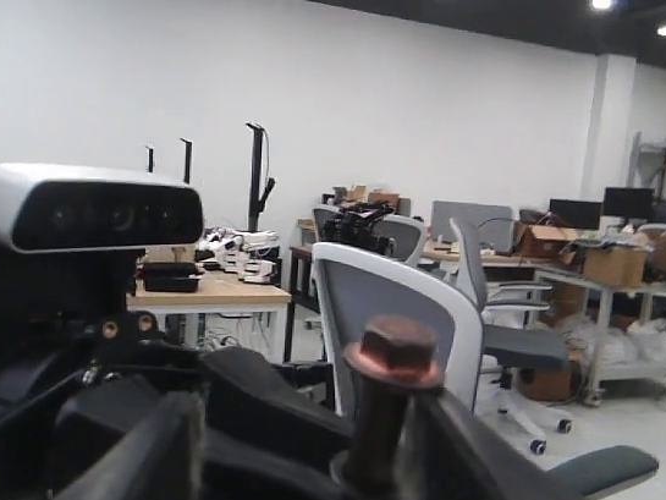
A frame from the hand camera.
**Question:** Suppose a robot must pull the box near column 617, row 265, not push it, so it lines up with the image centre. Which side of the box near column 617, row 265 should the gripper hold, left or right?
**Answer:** left

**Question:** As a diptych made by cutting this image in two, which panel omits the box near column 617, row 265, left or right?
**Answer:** left

